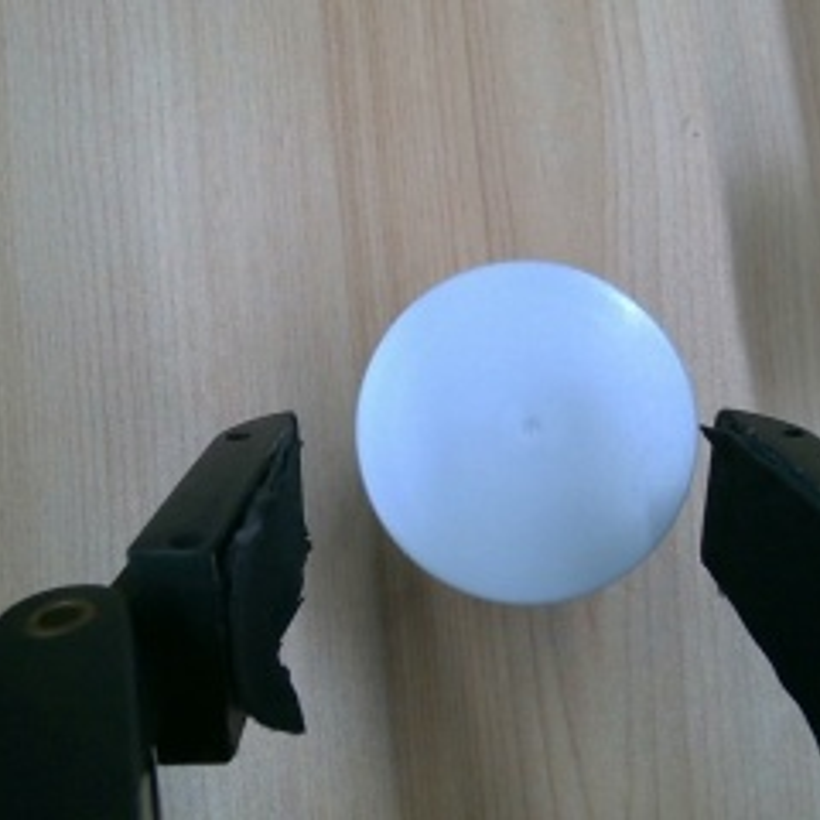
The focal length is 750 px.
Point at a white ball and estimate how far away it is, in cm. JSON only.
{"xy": [527, 401], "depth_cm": 8.8}
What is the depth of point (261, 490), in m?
0.082
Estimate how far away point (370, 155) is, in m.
0.145
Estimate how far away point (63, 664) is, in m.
0.061
